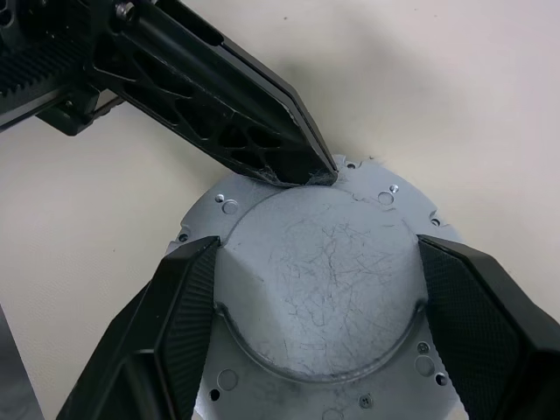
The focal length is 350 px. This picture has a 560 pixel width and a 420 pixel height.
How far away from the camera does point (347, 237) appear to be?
0.320 feet

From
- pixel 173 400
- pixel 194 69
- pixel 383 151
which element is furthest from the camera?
pixel 383 151

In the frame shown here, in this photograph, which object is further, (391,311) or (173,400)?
(391,311)

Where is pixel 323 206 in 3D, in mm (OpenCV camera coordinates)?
(14, -1, 102)

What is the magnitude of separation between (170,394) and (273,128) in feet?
0.215

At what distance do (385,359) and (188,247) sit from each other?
0.055m

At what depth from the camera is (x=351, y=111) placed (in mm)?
165

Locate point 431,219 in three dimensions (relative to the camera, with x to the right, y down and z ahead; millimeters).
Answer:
(48, 3, 105)

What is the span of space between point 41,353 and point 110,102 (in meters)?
0.095

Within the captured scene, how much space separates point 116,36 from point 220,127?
3.2cm

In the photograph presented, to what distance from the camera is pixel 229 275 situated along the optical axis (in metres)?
0.093

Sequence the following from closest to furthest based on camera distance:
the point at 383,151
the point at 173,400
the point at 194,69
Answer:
the point at 173,400 → the point at 194,69 → the point at 383,151

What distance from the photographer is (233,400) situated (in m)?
0.081

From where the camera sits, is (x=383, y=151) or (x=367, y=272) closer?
(x=367, y=272)

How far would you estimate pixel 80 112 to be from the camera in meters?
0.096

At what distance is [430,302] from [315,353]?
1.26 inches

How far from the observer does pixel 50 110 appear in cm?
9.5

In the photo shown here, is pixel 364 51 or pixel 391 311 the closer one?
pixel 391 311

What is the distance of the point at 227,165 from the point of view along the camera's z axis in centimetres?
10.5

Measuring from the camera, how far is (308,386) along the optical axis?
0.081 meters

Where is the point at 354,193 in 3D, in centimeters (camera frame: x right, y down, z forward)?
(2.4, -0.5, 10.6)

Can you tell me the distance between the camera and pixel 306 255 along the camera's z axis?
0.095 meters

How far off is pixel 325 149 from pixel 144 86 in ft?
0.179
